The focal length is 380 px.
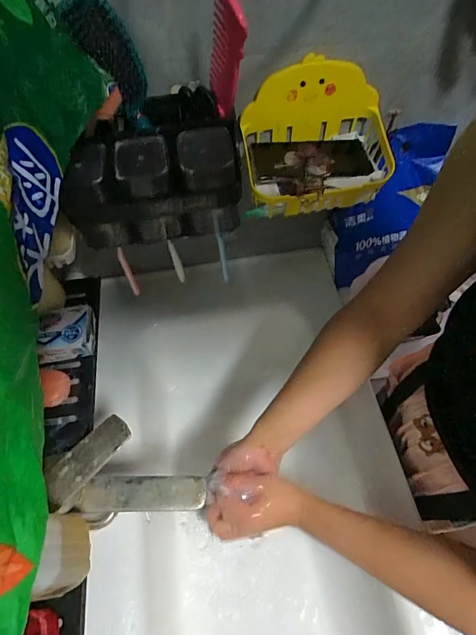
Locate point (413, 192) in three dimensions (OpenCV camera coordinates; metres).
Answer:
(0.281, -0.200, 0.603)

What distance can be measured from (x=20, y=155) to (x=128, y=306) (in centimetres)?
42.5

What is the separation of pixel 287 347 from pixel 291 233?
0.720ft

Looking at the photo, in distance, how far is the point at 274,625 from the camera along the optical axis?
0.554 metres

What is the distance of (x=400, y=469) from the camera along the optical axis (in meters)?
0.575

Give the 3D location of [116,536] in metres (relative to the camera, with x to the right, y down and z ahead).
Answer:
(-0.194, 0.349, 0.603)

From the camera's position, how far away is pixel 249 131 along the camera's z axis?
0.523m

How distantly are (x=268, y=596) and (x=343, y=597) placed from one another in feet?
0.367

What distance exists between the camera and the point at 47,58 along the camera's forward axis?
331 mm

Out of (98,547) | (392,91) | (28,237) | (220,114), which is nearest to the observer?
(28,237)

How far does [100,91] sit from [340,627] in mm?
745

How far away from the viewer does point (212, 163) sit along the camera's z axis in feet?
1.424

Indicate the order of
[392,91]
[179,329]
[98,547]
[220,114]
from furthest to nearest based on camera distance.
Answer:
[179,329] → [98,547] → [392,91] → [220,114]

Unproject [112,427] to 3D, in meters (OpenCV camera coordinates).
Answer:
(-0.135, 0.118, 0.409)

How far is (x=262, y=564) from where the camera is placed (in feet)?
2.003

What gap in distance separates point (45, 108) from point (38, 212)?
0.423 ft

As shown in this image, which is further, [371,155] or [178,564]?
[178,564]

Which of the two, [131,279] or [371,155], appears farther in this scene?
[131,279]

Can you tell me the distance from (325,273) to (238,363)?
0.795 ft

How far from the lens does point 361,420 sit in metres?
0.608

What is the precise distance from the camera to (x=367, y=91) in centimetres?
49.4

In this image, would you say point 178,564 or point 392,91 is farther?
point 178,564

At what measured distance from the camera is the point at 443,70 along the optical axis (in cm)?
49.7
